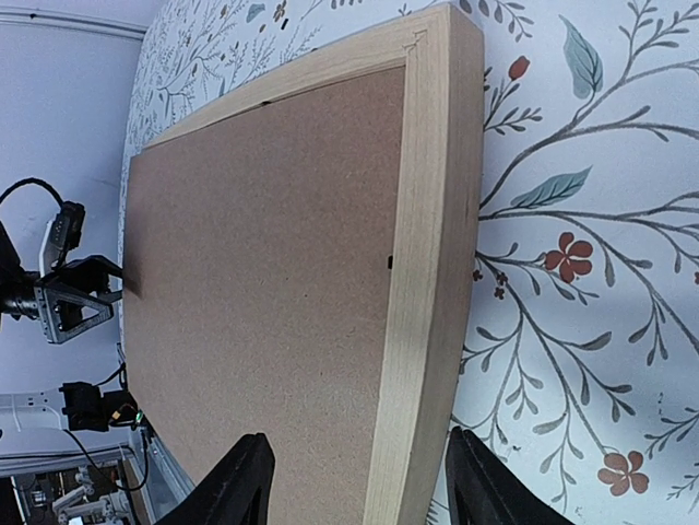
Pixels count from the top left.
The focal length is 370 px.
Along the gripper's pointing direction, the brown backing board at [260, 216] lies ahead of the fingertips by 13 cm.
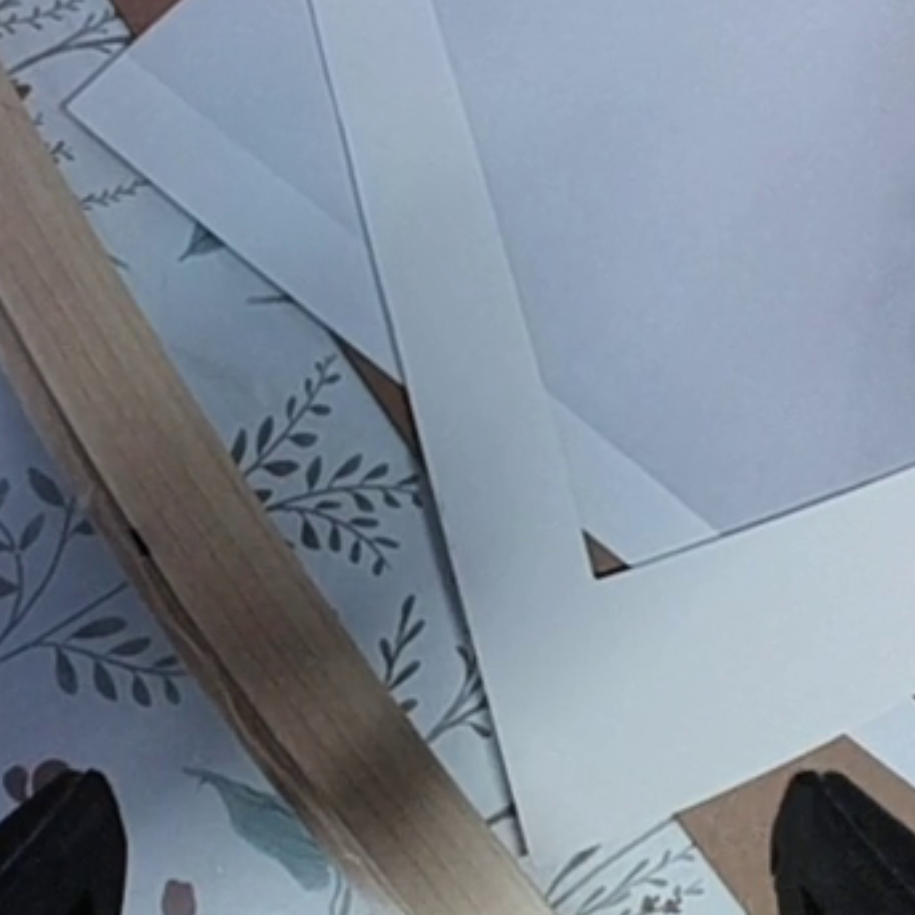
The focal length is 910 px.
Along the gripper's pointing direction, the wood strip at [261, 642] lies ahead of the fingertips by 3 cm.
